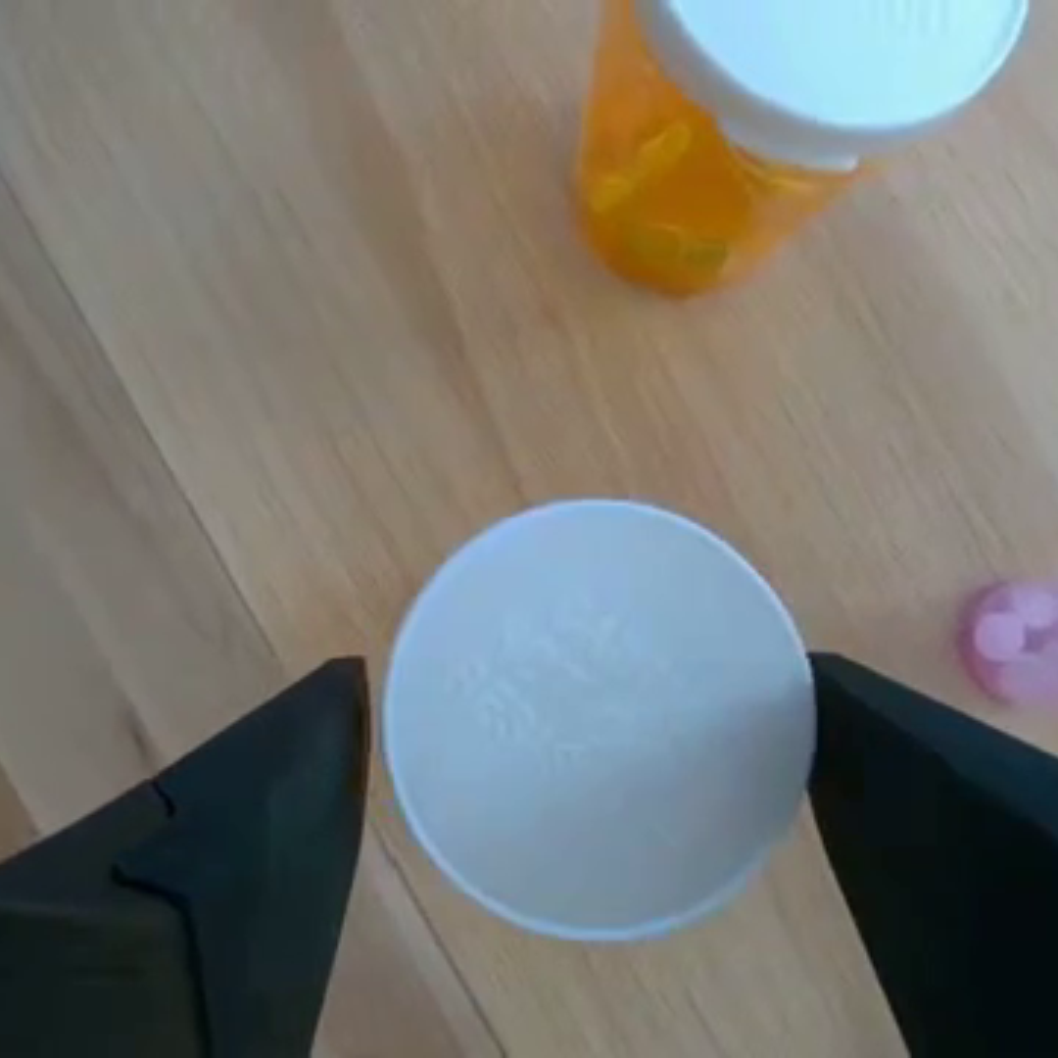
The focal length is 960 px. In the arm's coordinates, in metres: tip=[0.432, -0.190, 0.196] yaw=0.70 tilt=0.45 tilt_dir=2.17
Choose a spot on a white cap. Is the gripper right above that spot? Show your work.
White cap: pixel (603, 715)
Where the gripper would land: (600, 696)
Gap right in the picture ≈ -0.004 m
Gap up in the picture ≈ 0.001 m
Picture right, in the arm's axes = (cos(yaw), sin(yaw)) = (cos(0.70), sin(0.70)) = (0.765, 0.644)
Picture up, in the arm's axes = (-sin(yaw), cos(yaw)) = (-0.644, 0.765)
Move = gap right · picture right + gap up · picture up = -0.004 · (0.765, 0.644) + 0.001 · (-0.644, 0.765) = (-0.004, -0.002) m
Goal = tip + move = (0.432, -0.190) + (-0.004, -0.002) = (0.428, -0.192) m
Distance to move = √((-0.004)² + (-0.002)²) = 0.004 m
Lined up (within 0.02 m)? 0.004 < 0.02, so yes
